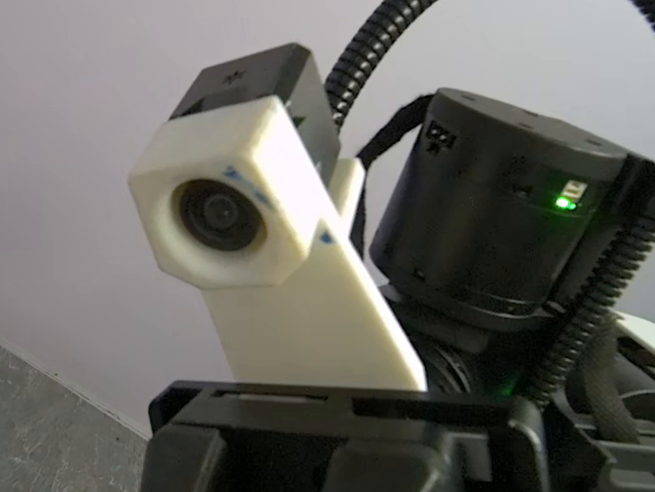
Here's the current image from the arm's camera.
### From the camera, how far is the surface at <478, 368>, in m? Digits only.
0.218

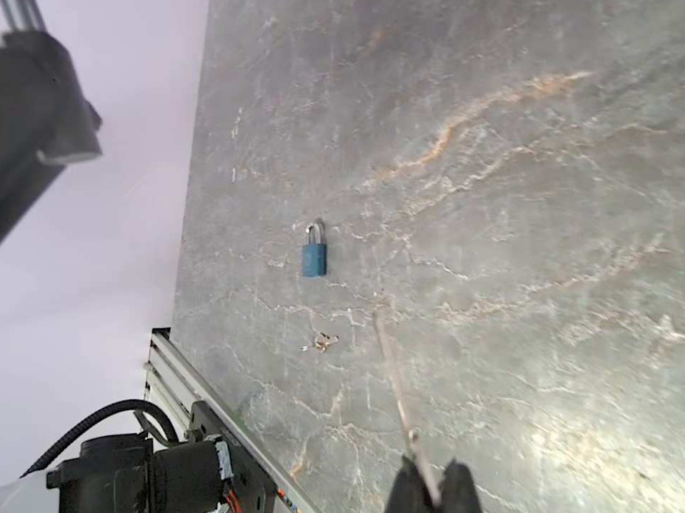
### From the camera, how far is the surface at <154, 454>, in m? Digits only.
0.470

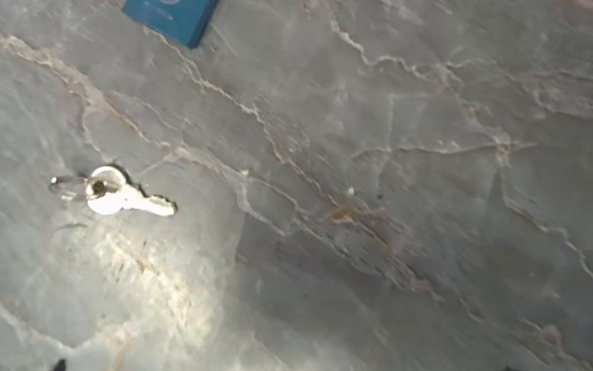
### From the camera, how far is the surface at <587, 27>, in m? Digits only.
0.145

